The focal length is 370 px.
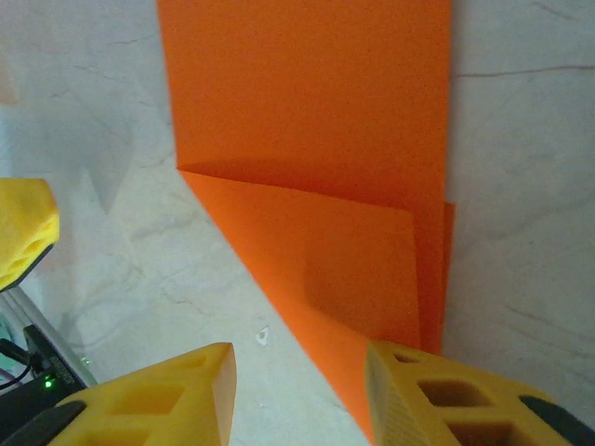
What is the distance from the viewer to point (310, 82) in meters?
0.095

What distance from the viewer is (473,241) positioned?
0.080m

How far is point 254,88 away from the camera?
10.7cm

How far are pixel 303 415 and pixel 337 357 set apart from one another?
4.0cm

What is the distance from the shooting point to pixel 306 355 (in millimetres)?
126

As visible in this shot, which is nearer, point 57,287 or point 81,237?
point 81,237

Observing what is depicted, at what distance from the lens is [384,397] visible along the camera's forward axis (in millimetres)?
75

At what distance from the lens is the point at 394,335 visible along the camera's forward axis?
3.75 inches

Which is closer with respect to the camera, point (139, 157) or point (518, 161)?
point (518, 161)

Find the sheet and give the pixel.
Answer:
[307,122]

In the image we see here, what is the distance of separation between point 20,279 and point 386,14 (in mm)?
194

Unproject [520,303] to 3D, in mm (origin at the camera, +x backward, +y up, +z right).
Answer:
(-77, -17, 48)

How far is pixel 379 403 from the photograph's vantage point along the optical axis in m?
0.078

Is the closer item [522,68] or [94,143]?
[522,68]

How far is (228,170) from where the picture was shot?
124mm

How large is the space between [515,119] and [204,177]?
0.325 ft

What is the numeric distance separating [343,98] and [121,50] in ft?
0.360

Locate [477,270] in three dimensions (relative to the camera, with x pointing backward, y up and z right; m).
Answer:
(-0.081, -0.010, 0.041)
